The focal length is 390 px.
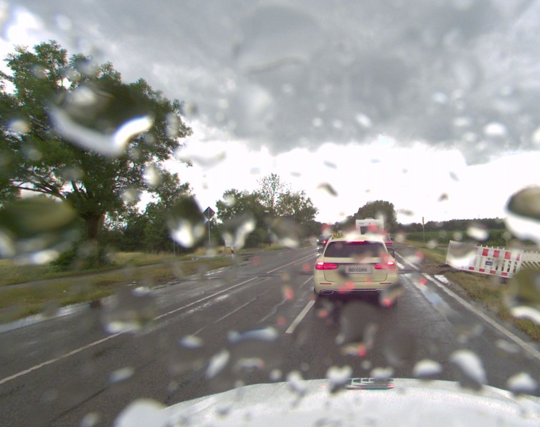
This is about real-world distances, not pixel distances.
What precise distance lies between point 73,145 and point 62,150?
125 inches

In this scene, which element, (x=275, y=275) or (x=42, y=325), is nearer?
(x=42, y=325)

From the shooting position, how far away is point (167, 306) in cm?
949

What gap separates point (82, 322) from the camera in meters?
8.53

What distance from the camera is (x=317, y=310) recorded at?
762 centimetres

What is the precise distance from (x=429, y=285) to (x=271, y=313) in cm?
488

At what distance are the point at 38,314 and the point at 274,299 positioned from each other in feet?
18.1

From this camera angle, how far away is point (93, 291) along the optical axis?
14658 mm

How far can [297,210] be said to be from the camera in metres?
79.6

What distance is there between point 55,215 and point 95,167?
185ft

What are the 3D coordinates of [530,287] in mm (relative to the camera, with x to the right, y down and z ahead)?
(8161, 2268, 10761)

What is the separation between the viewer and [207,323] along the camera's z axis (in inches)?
279

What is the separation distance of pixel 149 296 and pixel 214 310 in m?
3.65

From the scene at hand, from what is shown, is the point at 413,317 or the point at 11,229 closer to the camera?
the point at 413,317

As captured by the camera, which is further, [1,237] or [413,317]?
[1,237]

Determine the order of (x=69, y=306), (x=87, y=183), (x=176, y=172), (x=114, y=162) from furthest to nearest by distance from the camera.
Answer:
(x=176, y=172) → (x=114, y=162) → (x=87, y=183) → (x=69, y=306)

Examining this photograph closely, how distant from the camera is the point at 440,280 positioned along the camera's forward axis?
36.1 ft

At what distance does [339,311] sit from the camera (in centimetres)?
740

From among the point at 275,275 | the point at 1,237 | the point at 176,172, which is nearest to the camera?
the point at 275,275

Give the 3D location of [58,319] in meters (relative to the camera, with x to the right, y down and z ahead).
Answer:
(-4.15, 2.17, 9.08)

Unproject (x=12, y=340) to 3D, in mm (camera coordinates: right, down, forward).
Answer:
(-4024, 2061, 7361)

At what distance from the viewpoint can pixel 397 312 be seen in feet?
22.8

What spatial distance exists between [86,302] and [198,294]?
125 inches
